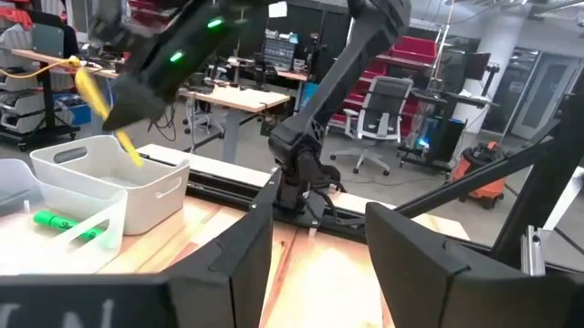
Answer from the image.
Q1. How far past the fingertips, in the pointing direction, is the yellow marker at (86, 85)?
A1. around 26.6cm

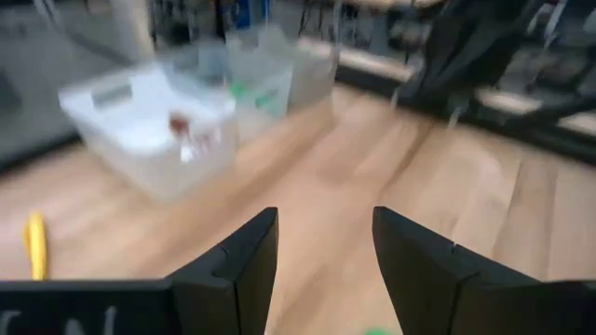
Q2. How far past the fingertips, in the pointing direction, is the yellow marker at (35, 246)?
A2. around 15.0cm

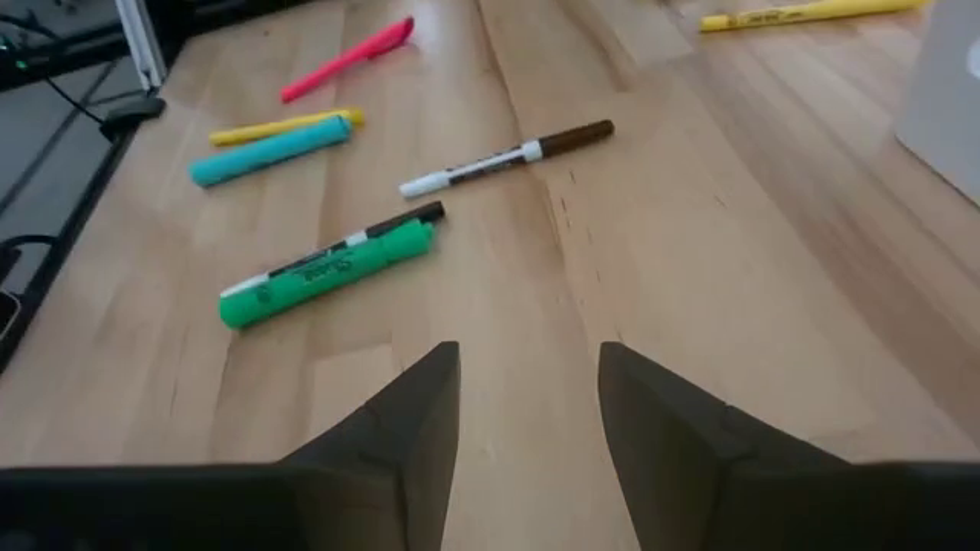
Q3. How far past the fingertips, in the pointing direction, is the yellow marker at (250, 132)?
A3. around 30.6cm

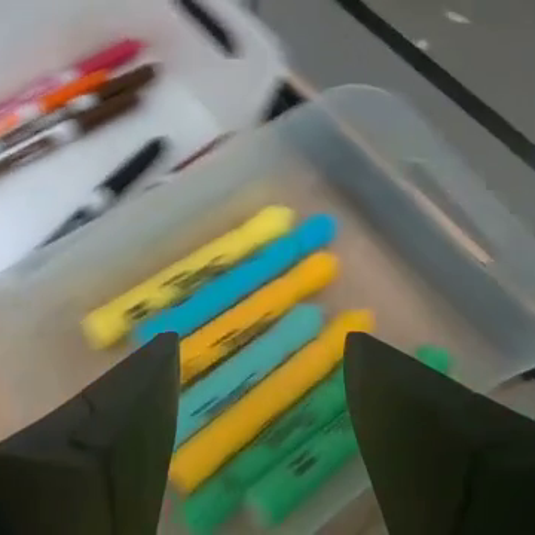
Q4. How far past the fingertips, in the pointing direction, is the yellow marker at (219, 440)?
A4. around 7.4cm

